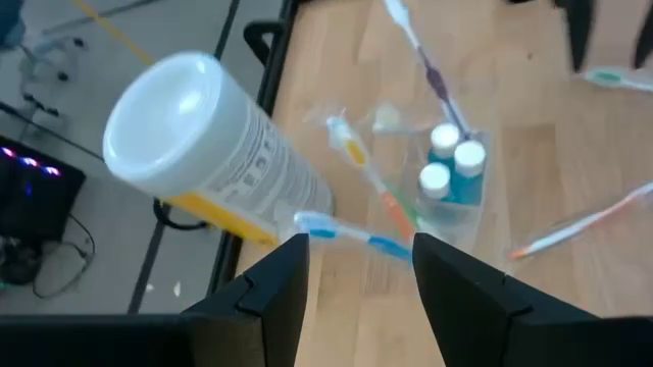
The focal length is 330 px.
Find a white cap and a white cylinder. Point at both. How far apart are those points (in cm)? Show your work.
White cap: pixel (470, 151), depth ≈ 25.6 cm
White cylinder: pixel (198, 148), depth ≈ 20.4 cm
Offset in the image plane ≈ 19.1 cm
Depth offset = 25.6 − 20.4 = 5.2 cm
Total distance = √(offset in the image plane² + depth offset²) = √(19.1² + 5.2²) = 19.8 cm
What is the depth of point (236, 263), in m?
0.403
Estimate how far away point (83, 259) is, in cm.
175.0
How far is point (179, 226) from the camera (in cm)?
152.6
